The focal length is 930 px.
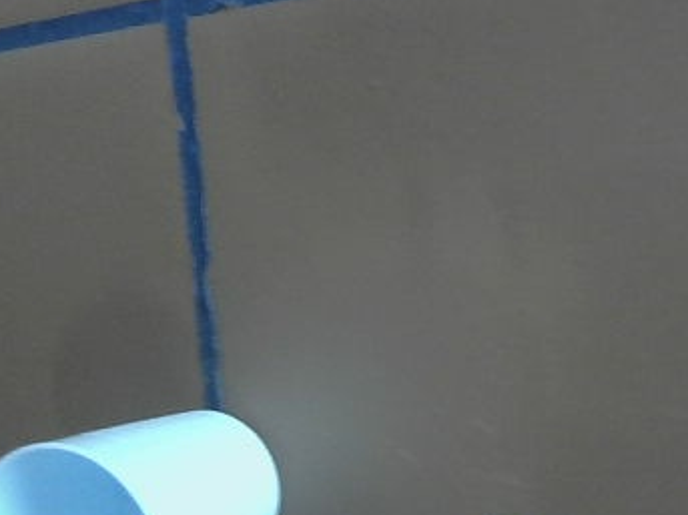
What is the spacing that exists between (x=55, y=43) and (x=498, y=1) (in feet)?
0.61

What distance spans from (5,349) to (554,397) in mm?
233

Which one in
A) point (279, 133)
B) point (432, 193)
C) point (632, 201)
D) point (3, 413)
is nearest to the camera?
point (632, 201)

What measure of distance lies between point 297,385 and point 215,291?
0.158 feet

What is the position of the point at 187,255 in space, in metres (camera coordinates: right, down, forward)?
(-0.059, -0.001, 0.366)

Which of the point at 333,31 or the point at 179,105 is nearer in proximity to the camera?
the point at 333,31

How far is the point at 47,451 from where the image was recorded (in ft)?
0.98

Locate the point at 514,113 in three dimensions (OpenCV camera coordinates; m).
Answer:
(0.057, -0.049, 0.306)

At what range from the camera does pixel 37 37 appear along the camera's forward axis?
38.8cm

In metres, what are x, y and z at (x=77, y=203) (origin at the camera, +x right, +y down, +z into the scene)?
(-0.106, -0.022, 0.387)

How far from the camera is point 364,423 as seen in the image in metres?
0.34

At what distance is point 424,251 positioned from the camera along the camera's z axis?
324 mm

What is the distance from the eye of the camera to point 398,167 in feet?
1.07

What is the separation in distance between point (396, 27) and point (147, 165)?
0.12 metres

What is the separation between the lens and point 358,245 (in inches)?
13.20

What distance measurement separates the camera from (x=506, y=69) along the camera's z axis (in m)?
0.31

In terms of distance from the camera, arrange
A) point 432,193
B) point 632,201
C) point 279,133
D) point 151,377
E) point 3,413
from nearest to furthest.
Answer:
point 632,201 < point 432,193 < point 279,133 < point 151,377 < point 3,413

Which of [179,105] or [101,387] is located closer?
[179,105]

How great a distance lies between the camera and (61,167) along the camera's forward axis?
0.39 meters

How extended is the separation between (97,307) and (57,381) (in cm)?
3.7

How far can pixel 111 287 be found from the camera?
15.08 inches

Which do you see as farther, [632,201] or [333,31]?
[333,31]

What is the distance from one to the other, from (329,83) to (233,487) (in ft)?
0.47
